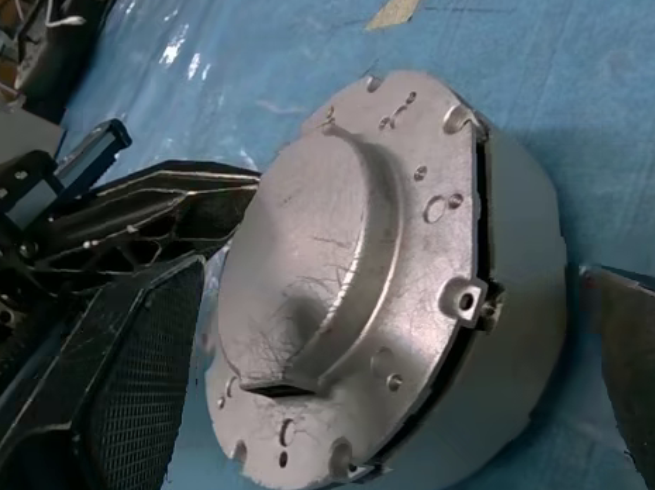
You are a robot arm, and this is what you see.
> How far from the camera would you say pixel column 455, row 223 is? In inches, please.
3.6 inches.
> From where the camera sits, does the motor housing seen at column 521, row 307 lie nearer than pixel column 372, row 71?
Yep.
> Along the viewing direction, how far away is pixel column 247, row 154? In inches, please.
10.1 inches.
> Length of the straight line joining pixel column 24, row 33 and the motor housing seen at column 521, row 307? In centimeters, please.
74.2 centimeters.
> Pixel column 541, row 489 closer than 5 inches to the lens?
Yep.
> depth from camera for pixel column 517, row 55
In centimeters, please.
15.0 centimeters.
